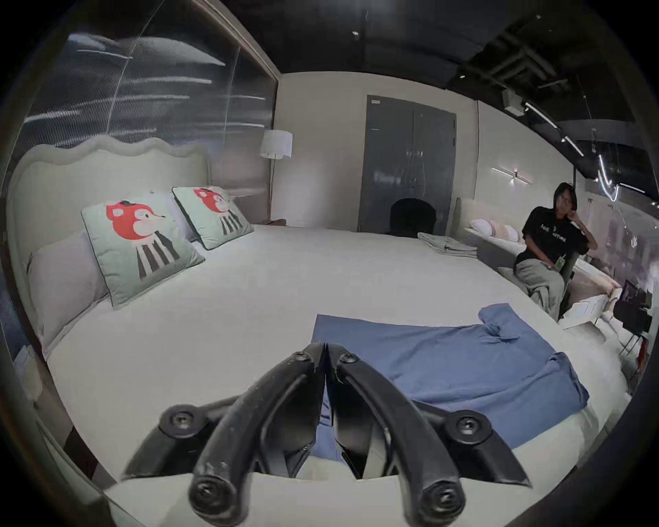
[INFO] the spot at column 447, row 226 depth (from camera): 278.0 cm
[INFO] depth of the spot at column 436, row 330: 39.6 cm
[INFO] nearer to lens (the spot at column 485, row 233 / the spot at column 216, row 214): the spot at column 216, row 214
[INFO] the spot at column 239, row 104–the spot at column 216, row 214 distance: 165.4 cm
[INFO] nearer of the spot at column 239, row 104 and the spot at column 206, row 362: the spot at column 206, row 362
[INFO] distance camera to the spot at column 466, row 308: 48.8 cm
